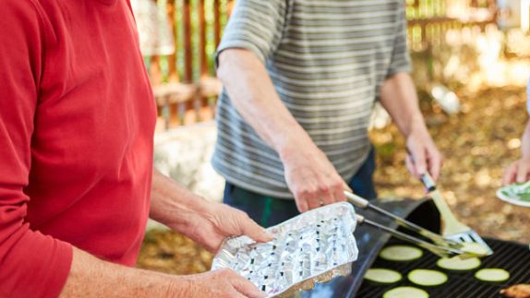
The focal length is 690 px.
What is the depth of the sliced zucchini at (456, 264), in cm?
230.9
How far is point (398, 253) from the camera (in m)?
2.418
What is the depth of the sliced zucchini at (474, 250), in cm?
234.8
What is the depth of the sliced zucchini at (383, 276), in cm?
223.2
